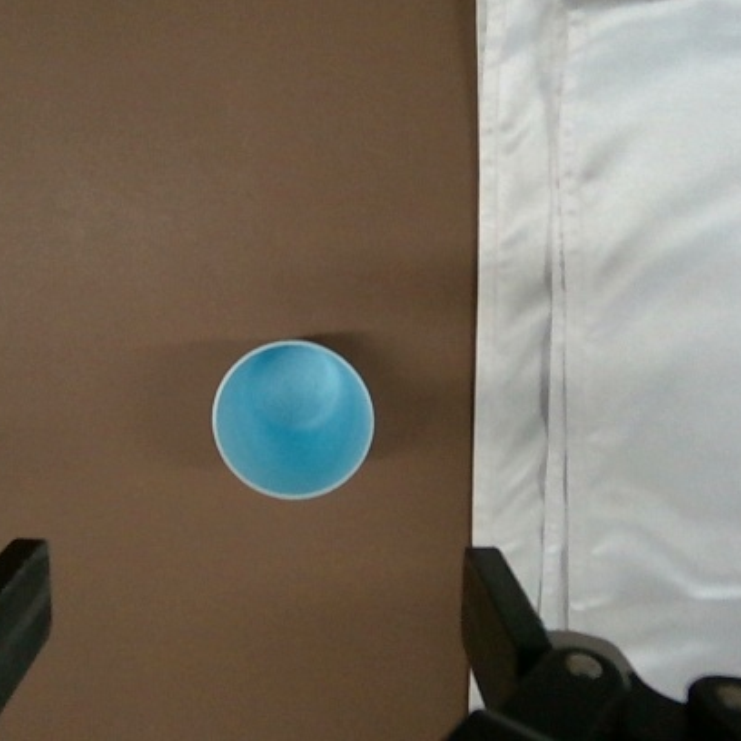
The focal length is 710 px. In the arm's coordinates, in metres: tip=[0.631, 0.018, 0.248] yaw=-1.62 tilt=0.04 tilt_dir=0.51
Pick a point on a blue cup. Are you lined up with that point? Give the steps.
Blue cup: at (293, 405)
Where the gripper would land: (293, 395)
Offset right in the picture ~ -0.001 m
Offset up in the picture ~ -0.006 m
Picture right, in the arm's axes = (cos(yaw), sin(yaw)) = (cos(-1.62), sin(-1.62)) = (-0.049, -0.999)
Picture up, in the arm's axes = (-sin(yaw), cos(yaw)) = (0.999, -0.049)
Move = offset right * picture right + offset up * picture up = -0.001 * (-0.049, -0.999) + (-0.006) * (0.999, -0.049) = (-0.006, 0.001) m
Goal = tip + move = (0.631, 0.018) + (-0.006, 0.001) = (0.625, 0.019) m
Distance to move = sqrt((-0.006)**2 + 0.001**2) = 0.006 m
Lined up (within 0.02 m)? 0.006 < 0.02, so yes
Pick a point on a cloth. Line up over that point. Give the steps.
Cloth: at (678, 422)
Where the gripper would land: (293, 395)
Offset right in the picture ~ 0.225 m
Offset up in the picture ~ -0.019 m
Picture right, in the arm's axes = (cos(yaw), sin(yaw)) = (cos(-1.62), sin(-1.62)) = (-0.049, -0.999)
Picture up, in the arm's axes = (-sin(yaw), cos(yaw)) = (0.999, -0.049)
Move = offset right * picture right + offset up * picture up = 0.225 * (-0.049, -0.999) + (-0.019) * (0.999, -0.049) = (-0.030, -0.224) m
Goal = tip + move = (0.631, 0.018) + (-0.030, -0.224) = (0.601, -0.206) m
Distance to move = sqrt((-0.030)**2 + (-0.224)**2) = 0.226 m
Lined up already (within 0.02 m)? 0.226 >= 0.02, so no
